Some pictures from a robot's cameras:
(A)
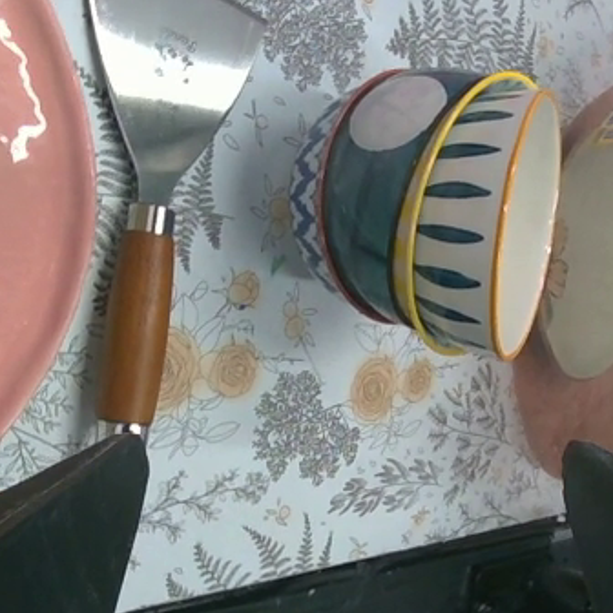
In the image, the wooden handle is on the left.
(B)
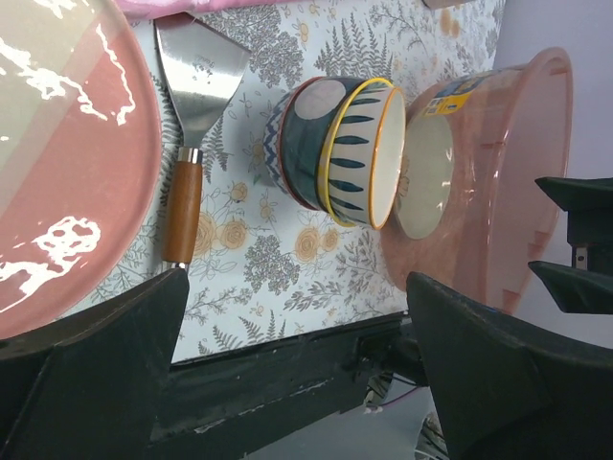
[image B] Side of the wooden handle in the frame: left.
